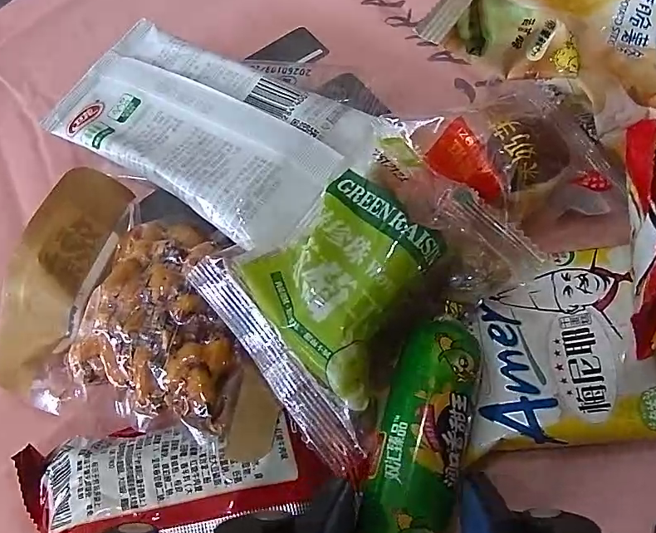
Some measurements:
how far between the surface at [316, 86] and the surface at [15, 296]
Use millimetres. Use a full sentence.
Taking depth into account, the surface at [316, 86] and the surface at [15, 296] are 143 millimeters apart.
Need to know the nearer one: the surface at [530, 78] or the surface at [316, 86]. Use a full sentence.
Between the surface at [530, 78] and the surface at [316, 86], the one more in the foreground is the surface at [530, 78].
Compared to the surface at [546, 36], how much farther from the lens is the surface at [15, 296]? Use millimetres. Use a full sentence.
Relative to the surface at [546, 36], the surface at [15, 296] is further back by 34 millimeters.
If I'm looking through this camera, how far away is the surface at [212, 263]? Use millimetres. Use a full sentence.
In camera coordinates, the surface at [212, 263] has a depth of 182 millimeters.
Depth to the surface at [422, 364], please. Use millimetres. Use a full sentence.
The surface at [422, 364] appears at a camera distance of 159 millimeters.
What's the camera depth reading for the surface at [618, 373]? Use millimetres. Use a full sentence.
The surface at [618, 373] sits 161 millimeters from the camera.
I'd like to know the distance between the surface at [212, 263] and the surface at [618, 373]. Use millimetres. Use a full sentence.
Between the surface at [212, 263] and the surface at [618, 373], the distance is 122 millimeters.
